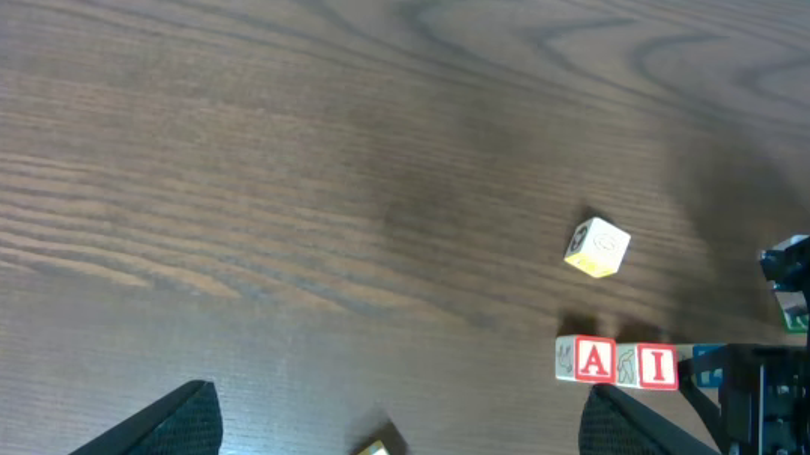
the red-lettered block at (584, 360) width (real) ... 3.8 centimeters.
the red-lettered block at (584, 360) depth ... 32.5 centimeters.
